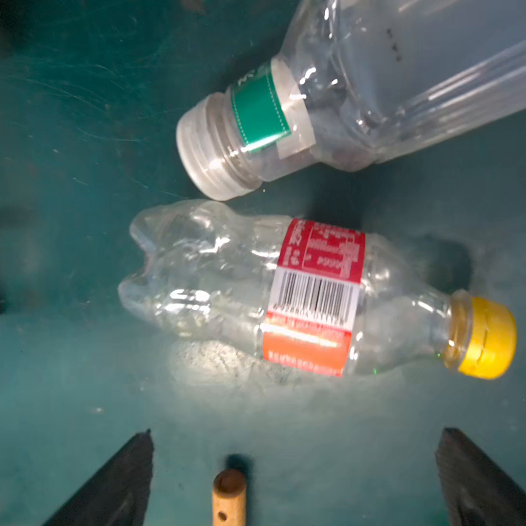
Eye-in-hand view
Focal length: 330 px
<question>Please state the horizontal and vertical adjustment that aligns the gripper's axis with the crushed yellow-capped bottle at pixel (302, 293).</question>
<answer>Right by 0.8 cm; up by 2.6 cm.</answer>
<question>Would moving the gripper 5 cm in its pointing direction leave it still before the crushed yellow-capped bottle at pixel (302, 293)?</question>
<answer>No.</answer>
